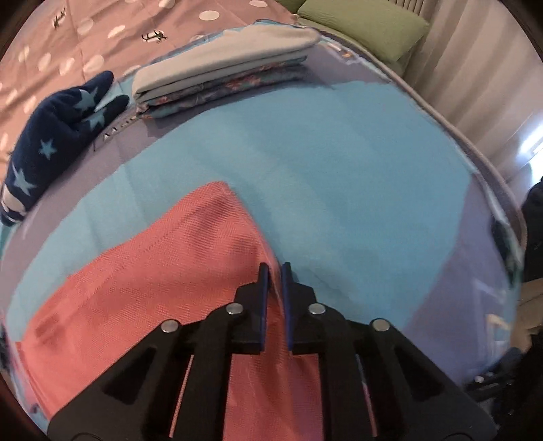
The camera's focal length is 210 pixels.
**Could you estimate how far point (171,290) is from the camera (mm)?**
111

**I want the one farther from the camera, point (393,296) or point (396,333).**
point (393,296)

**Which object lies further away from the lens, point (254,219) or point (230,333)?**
point (254,219)

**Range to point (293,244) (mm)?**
134

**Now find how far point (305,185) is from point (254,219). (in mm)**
47

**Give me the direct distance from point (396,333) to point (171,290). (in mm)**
120

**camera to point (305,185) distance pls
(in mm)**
152

